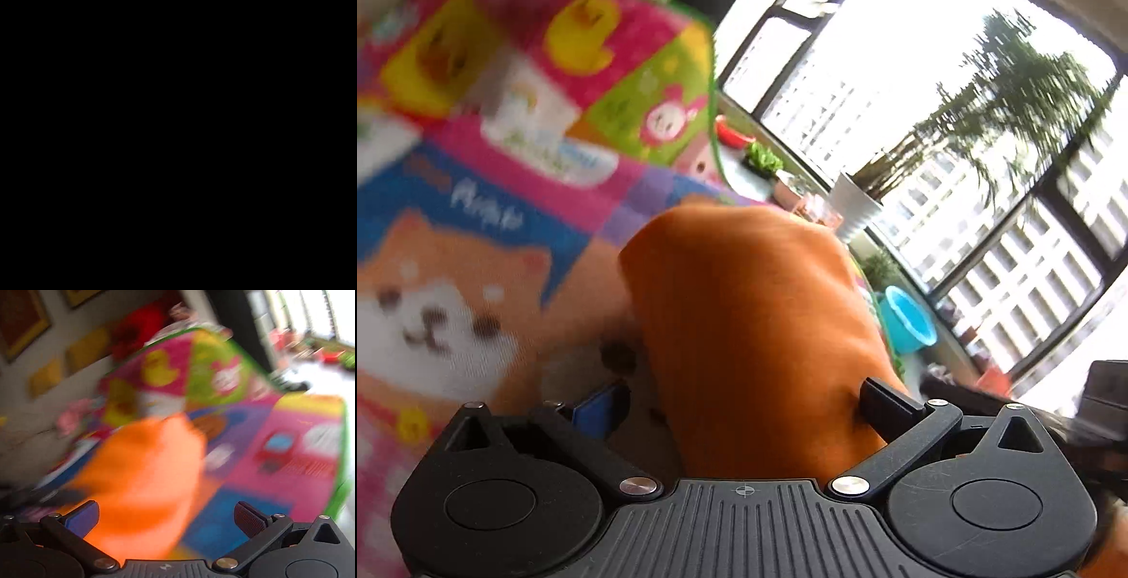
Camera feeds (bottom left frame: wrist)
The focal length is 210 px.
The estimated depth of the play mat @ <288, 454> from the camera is 25.3 centimetres.
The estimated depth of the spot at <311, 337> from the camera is 237.0 centimetres.
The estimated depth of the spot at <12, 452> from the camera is 132.5 centimetres.
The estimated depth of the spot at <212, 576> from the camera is 4.6 centimetres.
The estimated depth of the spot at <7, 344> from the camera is 138.8 centimetres.
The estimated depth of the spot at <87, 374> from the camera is 136.0 centimetres.
